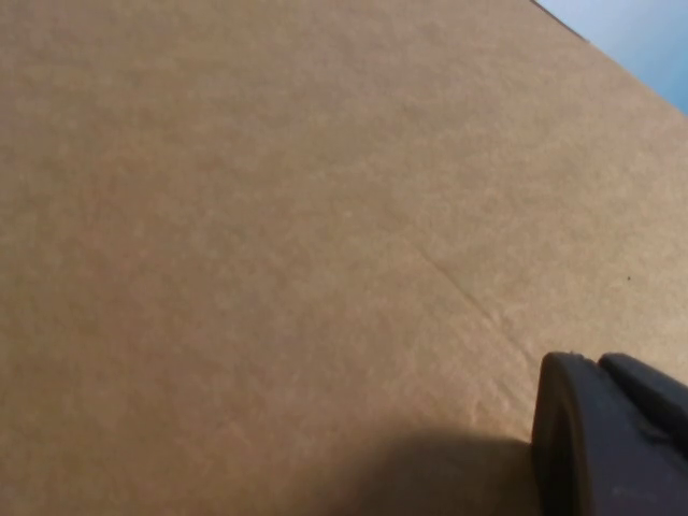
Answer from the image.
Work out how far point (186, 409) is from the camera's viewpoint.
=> 10.6 cm.
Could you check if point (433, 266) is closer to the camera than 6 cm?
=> no
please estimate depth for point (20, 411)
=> Point (20, 411) sits about 9.8 cm away.
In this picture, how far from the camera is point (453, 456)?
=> About 11.6 cm.
